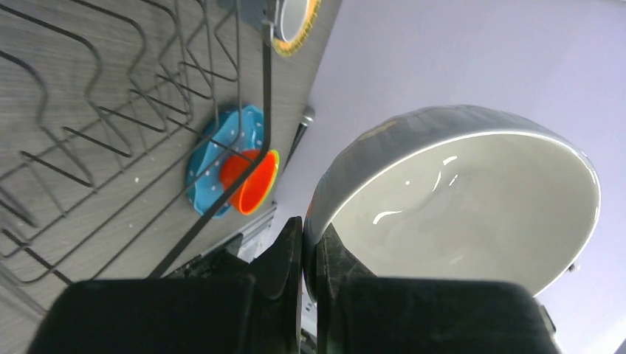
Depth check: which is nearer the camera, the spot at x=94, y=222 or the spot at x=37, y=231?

spot at x=37, y=231

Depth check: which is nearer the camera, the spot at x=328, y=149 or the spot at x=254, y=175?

spot at x=254, y=175

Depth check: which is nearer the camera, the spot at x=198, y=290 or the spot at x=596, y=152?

spot at x=198, y=290

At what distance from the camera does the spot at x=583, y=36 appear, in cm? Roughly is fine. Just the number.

65

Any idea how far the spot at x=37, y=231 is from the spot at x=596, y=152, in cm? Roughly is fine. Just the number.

96

